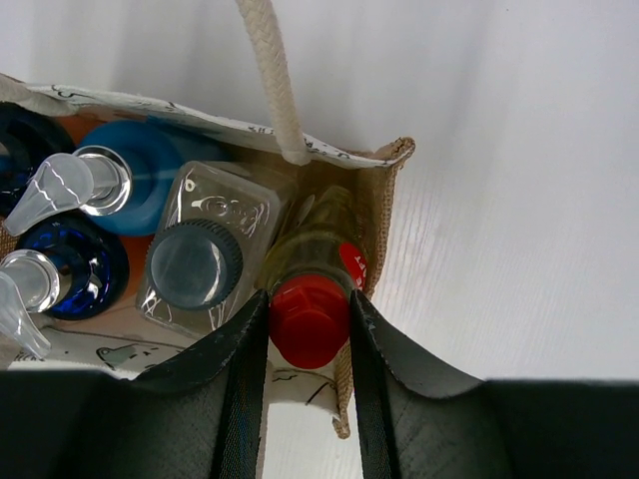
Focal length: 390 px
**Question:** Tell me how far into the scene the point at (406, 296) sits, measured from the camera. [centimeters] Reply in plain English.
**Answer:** 33.7 cm, roughly.

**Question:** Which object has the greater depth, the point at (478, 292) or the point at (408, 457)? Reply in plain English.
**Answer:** The farther one is the point at (478, 292).

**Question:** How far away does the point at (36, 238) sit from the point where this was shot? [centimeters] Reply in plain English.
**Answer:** 18.7 cm, roughly.

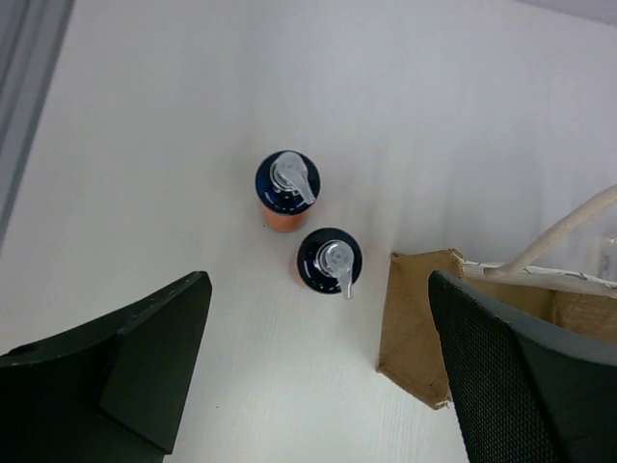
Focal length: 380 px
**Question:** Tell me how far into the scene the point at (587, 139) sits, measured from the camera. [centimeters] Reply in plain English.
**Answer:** 50.5 cm, roughly.

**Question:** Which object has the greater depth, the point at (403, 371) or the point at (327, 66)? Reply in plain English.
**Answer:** The farther one is the point at (327, 66).

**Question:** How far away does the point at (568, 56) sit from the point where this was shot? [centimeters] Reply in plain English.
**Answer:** 51.9 cm, roughly.

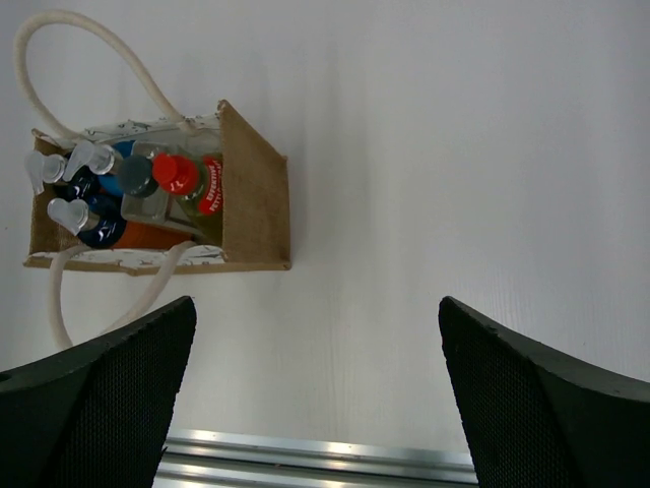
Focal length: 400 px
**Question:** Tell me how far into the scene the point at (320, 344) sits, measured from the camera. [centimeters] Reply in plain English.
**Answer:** 46.2 cm, roughly.

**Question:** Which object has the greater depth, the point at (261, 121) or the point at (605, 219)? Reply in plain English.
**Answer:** The farther one is the point at (261, 121).

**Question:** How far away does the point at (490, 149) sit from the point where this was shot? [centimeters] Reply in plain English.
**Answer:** 44.4 cm, roughly.

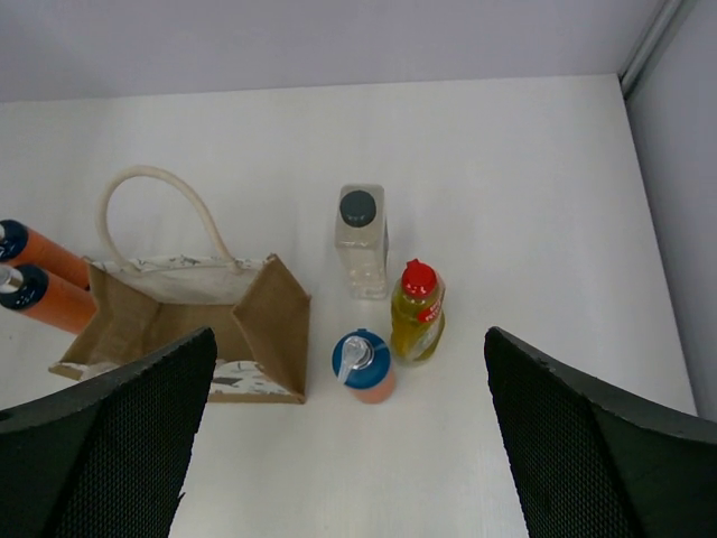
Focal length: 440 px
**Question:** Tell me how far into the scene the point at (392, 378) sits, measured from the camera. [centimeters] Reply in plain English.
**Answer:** 47.3 cm, roughly.

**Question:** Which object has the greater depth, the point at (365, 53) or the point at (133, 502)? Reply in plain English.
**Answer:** The farther one is the point at (365, 53).

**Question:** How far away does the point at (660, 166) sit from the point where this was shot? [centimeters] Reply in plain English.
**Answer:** 60.5 cm, roughly.

